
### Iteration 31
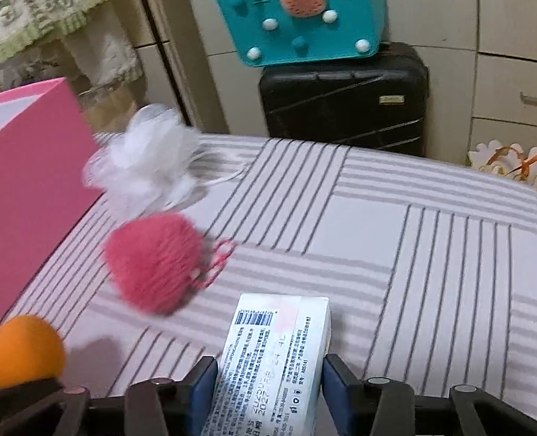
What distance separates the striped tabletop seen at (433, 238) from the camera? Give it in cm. 23.2 centimeters

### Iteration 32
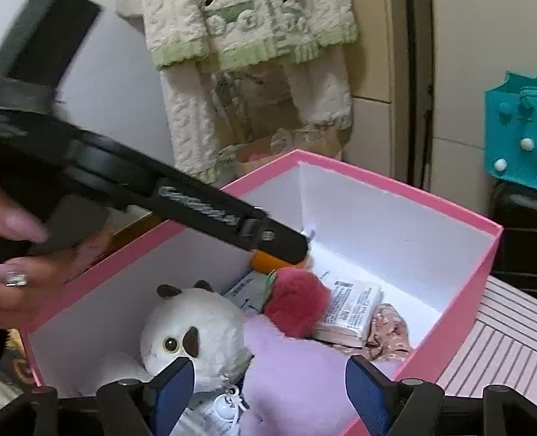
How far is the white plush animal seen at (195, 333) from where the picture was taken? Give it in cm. 24.3 centimeters
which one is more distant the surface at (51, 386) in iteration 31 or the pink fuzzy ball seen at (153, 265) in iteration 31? the pink fuzzy ball seen at (153, 265) in iteration 31
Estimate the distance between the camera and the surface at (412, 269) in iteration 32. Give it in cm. 32.6 centimeters
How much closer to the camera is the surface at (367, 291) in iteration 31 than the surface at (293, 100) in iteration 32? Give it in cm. 98.4 centimeters
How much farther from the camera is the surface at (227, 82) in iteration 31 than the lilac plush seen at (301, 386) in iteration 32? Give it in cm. 84.8 centimeters
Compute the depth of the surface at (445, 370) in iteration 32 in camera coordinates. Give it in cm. 27.5 centimeters
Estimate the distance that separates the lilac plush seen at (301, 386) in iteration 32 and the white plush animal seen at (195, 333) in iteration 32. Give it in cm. 7.6 centimeters
